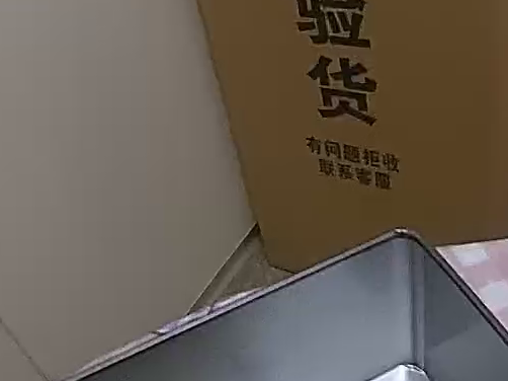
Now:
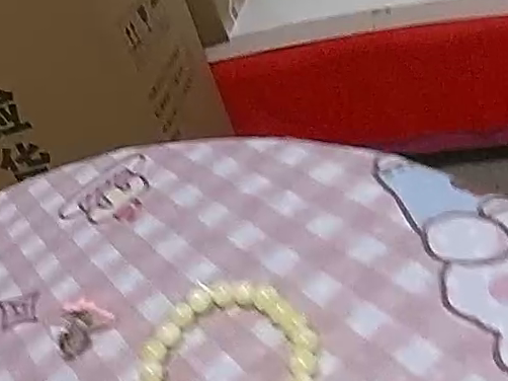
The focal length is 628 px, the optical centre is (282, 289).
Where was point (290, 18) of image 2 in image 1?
out of view
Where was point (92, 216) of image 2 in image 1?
out of view
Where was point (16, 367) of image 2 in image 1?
out of view
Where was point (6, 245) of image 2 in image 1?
out of view
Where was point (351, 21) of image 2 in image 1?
out of view
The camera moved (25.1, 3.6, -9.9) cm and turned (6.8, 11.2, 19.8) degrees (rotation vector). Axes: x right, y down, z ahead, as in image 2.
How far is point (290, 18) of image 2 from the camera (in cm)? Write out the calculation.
Same point in image 1: out of view, so can't triangulate
Depth: about 117.2 cm
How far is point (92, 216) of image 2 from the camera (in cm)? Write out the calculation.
Same point in image 1: out of view, so can't triangulate
Depth: about 31.0 cm
